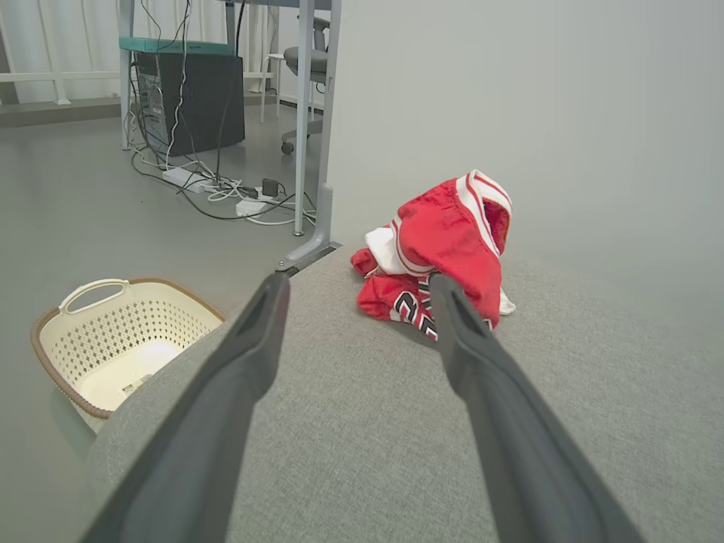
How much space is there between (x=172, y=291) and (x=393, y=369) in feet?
1.826

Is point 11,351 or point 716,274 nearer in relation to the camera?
point 716,274

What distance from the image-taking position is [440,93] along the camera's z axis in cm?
76.9

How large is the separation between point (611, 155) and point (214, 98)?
1711 mm

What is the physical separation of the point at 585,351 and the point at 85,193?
173.2 centimetres

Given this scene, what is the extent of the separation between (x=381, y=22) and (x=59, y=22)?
2.494 meters

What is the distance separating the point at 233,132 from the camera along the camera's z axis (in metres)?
1.944

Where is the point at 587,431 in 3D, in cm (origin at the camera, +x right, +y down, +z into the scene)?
(15.7, 11.2, 25.3)

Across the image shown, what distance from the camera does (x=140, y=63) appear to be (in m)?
1.598

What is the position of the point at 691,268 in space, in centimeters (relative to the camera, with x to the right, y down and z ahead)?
(60.1, -0.6, 64.2)

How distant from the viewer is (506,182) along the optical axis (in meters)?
0.766

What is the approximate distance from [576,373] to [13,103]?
3.160m

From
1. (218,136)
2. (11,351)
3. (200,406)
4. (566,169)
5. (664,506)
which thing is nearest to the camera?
(200,406)

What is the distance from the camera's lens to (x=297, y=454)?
236mm

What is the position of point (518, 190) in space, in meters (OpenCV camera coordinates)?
(0.327, -0.170, 0.758)

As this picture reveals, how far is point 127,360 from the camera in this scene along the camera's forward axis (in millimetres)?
678

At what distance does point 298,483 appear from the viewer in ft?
0.728

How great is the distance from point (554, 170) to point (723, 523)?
635 millimetres

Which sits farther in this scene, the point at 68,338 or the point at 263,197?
the point at 263,197

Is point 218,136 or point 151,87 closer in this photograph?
point 151,87

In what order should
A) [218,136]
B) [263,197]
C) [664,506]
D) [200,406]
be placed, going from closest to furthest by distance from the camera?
1. [200,406]
2. [664,506]
3. [263,197]
4. [218,136]

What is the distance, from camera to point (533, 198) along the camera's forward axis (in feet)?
2.455

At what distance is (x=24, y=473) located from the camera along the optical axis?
0.562 m
